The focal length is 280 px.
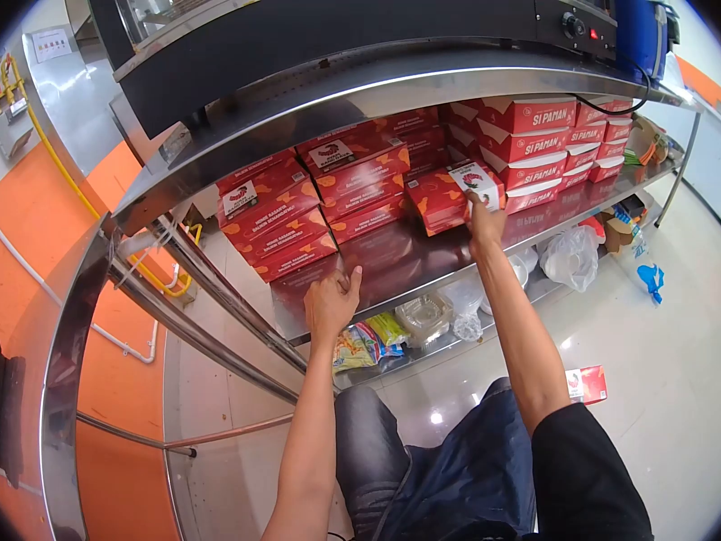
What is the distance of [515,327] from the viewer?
327 millimetres

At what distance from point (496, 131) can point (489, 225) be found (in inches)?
7.65

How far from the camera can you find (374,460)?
46.7 centimetres

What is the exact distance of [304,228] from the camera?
503 mm

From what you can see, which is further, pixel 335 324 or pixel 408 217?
pixel 408 217

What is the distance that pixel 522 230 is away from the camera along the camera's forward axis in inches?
22.75

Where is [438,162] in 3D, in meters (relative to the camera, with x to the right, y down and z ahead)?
(0.198, -0.278, 0.657)

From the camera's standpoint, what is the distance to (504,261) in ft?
1.223

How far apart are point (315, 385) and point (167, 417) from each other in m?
0.984

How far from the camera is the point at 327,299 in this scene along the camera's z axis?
440mm

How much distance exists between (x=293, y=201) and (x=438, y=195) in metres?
0.260

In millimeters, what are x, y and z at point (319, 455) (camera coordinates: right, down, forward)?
(-53, 234, 295)

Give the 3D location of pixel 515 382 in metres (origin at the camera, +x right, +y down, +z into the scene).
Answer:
(0.213, 0.152, 0.317)

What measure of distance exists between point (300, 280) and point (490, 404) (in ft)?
1.682

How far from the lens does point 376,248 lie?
631 millimetres

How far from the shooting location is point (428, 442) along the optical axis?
76.4 cm

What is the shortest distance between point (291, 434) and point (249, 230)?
32.4cm

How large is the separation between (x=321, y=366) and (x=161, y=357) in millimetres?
1051

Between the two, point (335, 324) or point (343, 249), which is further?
point (343, 249)

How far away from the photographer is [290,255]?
53.5 centimetres
